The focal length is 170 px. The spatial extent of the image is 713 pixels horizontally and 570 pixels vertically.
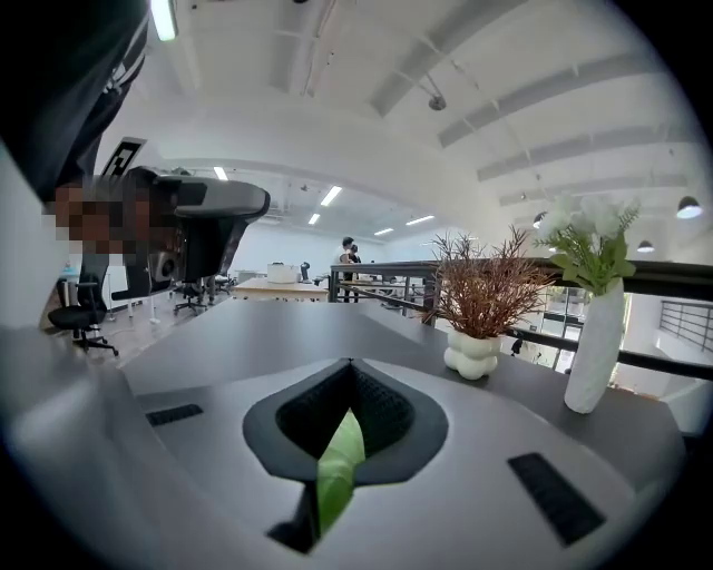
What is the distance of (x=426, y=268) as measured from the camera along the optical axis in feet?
2.61

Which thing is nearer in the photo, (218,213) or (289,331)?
(218,213)

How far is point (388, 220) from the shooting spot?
19.637 ft

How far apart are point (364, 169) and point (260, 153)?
1451 millimetres

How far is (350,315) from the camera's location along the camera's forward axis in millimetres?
729

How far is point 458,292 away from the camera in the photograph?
0.928 feet

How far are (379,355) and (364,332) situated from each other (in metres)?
0.16

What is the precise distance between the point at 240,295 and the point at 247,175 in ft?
14.68

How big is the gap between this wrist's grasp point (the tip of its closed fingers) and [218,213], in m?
0.16

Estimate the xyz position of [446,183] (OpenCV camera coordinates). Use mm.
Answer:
(1945, -2058, 3013)

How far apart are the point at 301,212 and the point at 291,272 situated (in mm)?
5505

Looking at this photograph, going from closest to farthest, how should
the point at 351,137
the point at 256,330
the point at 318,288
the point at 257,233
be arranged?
the point at 256,330
the point at 318,288
the point at 351,137
the point at 257,233

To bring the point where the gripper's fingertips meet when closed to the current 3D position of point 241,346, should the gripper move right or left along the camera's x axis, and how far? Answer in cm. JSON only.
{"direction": "left", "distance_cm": 25.2}

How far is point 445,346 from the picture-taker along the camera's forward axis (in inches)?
16.51

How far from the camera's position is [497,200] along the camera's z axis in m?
4.14

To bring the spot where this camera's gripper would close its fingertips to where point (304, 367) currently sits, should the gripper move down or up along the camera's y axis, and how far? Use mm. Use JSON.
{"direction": "down", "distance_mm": 114}

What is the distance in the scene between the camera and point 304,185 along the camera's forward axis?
143.72 inches

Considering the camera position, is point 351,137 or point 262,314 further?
point 351,137

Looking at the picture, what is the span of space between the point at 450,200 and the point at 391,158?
5.416 feet

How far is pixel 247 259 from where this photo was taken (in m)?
6.20

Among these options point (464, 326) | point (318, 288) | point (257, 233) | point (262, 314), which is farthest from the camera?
point (257, 233)

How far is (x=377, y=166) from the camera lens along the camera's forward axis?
2.29 metres

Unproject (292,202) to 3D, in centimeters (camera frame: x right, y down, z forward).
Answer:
(-234.4, -295.6, 581.7)

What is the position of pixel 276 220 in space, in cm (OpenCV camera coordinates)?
(-321.3, -245.1, 639.3)

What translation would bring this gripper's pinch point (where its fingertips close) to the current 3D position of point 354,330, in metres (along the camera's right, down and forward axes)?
(0.008, 0.114, 0.437)

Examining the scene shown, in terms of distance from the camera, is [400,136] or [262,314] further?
[400,136]

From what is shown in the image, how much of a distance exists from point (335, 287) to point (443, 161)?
3.58 metres
